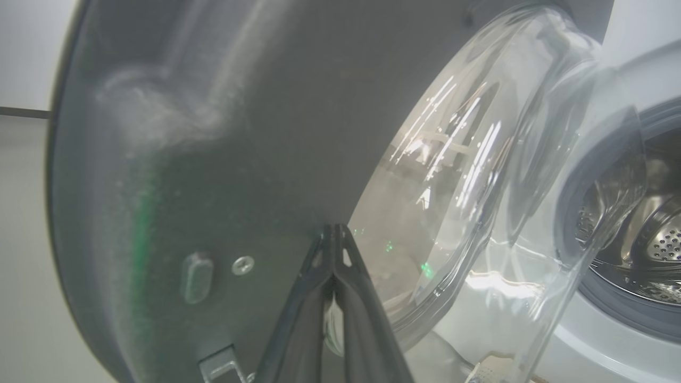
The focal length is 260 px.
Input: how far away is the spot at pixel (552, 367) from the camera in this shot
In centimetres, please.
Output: Looks like 41.8 centimetres.
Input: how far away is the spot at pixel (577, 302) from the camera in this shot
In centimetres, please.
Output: Looks like 40.9 centimetres.
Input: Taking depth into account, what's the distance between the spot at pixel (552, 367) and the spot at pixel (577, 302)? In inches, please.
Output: About 4.6 inches.
